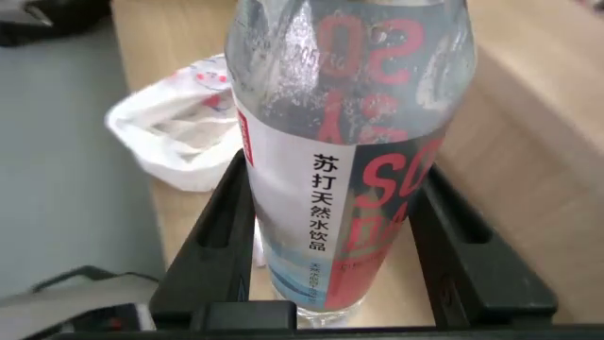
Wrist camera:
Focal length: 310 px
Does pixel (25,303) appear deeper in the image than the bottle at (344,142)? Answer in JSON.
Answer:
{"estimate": true}
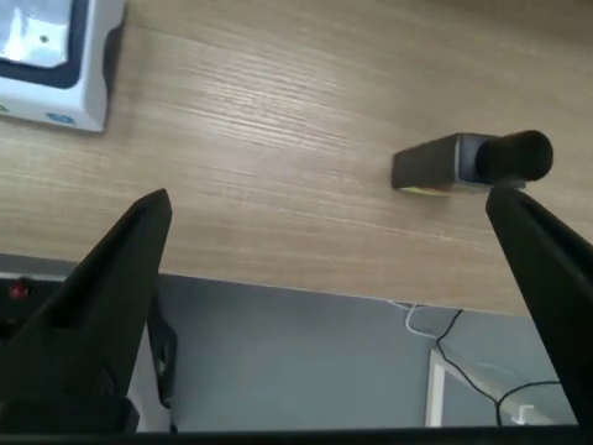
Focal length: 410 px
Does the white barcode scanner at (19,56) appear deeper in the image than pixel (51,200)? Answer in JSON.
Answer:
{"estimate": false}
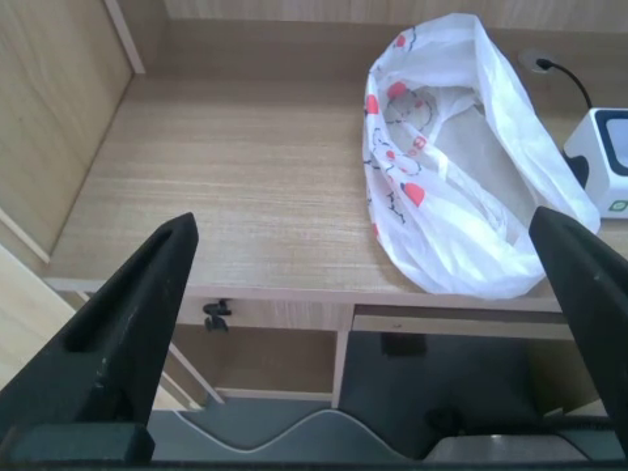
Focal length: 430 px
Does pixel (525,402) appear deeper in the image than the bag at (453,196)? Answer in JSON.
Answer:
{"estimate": true}
